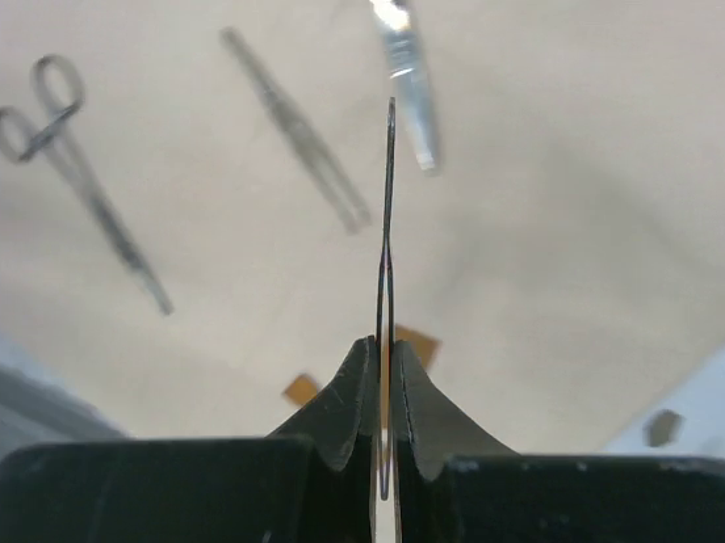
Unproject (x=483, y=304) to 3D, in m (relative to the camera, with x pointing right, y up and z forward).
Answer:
(0.053, -0.015, 0.223)

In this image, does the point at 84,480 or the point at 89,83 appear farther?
the point at 89,83

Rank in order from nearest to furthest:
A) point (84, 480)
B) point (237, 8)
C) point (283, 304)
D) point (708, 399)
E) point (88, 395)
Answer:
point (84, 480) → point (708, 399) → point (237, 8) → point (283, 304) → point (88, 395)

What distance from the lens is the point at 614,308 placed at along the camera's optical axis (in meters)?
0.203

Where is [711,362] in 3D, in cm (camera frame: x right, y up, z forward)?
(14.0, -3.7, 19.8)

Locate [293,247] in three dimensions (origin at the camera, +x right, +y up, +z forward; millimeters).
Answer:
(-33, 11, 250)

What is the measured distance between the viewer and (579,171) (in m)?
0.193

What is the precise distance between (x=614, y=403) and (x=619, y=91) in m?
0.127

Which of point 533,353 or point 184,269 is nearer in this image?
point 533,353

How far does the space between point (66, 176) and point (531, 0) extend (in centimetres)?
24.9

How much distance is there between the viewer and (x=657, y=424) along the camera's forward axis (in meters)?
0.214

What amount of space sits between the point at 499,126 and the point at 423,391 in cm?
13.2

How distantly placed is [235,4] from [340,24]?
49mm

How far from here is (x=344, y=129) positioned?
22.2 cm

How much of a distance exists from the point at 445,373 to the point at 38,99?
25.2cm

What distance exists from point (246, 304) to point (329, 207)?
2.87 inches

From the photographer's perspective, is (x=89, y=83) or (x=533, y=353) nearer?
(x=533, y=353)

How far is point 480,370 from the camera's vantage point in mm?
233

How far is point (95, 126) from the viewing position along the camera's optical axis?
271mm

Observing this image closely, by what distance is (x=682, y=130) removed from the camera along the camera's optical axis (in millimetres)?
176

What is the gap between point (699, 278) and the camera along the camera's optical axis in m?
0.187

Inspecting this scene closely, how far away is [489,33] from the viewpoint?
190 millimetres

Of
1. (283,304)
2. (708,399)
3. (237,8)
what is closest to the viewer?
(708,399)
